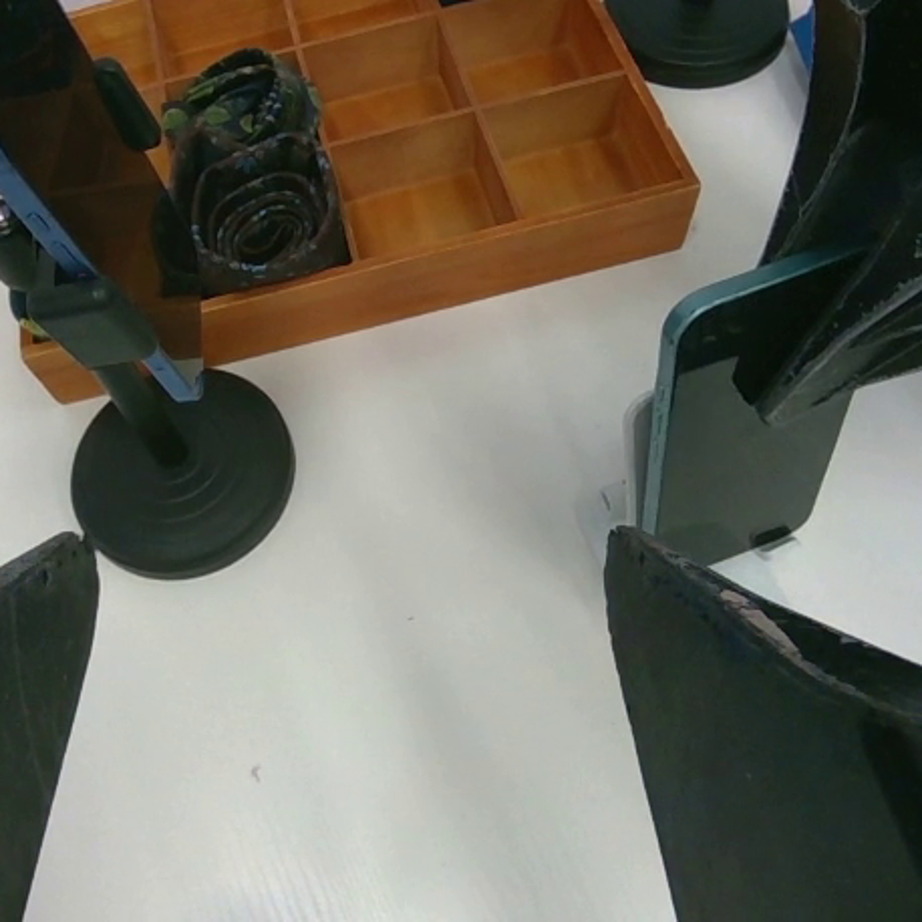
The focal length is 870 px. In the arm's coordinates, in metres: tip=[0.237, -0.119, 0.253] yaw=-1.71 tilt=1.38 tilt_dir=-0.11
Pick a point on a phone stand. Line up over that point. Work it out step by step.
Phone stand: at (184, 464)
Going straight down, the gripper lands at: (433, 764)
Error right in the image ≈ -0.112 m
Error up in the image ≈ 0.137 m
Image right, in the arm's axes = (cos(yaw), sin(yaw)) = (cos(-1.71), sin(-1.71)) = (-0.139, -0.990)
Image up, in the arm's axes = (-sin(yaw), cos(yaw)) = (0.990, -0.139)
Move = error right × image right + error up × image up = -0.112 × (-0.139, -0.990) + 0.137 × (0.990, -0.139) = (0.151, 0.092) m
Target = tip + move = (0.237, -0.119) + (0.151, 0.092) = (0.388, -0.027) m
Distance to move = √(0.151² + 0.092²) = 0.177 m
Lined up already (within 0.02 m)? 0.177 ≥ 0.02, so no
